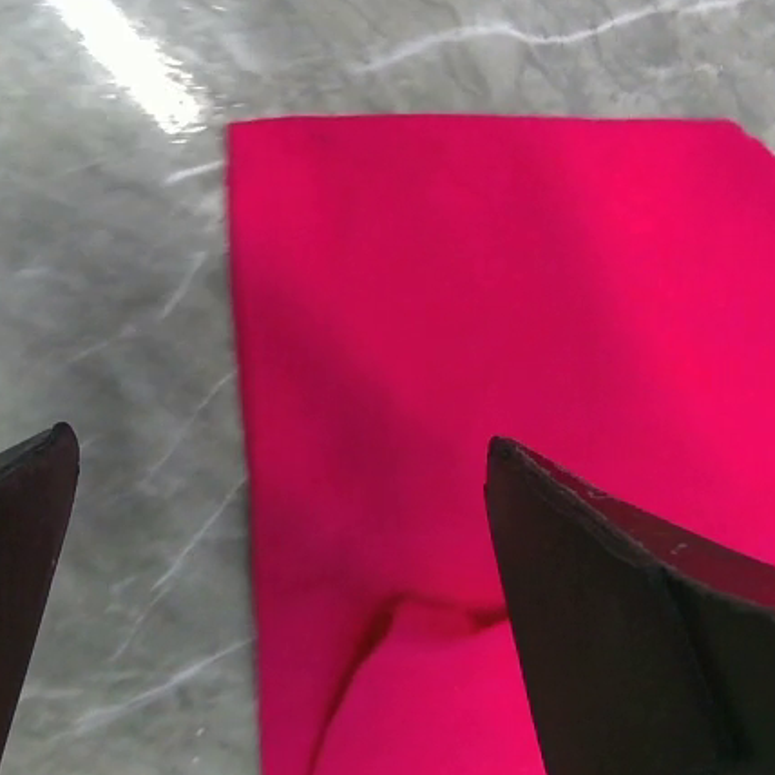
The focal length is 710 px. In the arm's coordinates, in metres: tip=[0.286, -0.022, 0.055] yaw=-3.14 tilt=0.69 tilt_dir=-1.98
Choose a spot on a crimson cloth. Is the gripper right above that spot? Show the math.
Crimson cloth: at (629, 297)
Going straight down, the gripper lands at: (231, 387)
Gap right in the picture ≈ 0.124 m
Gap up in the picture ≈ 0.021 m
Picture right, in the arm's axes = (cos(yaw), sin(yaw)) = (cos(-3.14), sin(-3.14)) = (-1.000, -0.002)
Picture up, in the arm's axes = (-sin(yaw), cos(yaw)) = (0.002, -1.000)
Move = gap right × picture right + gap up × picture up = 0.124 × (-1.000, -0.002) + 0.021 × (0.002, -1.000) = (-0.124, -0.021) m
Goal = tip + move = (0.286, -0.022) + (-0.124, -0.021) = (0.162, -0.043) m
Distance to move = √((-0.124)² + (-0.021)²) = 0.126 m
Lined up (within 0.02 m)? 0.126 ≥ 0.02, so no
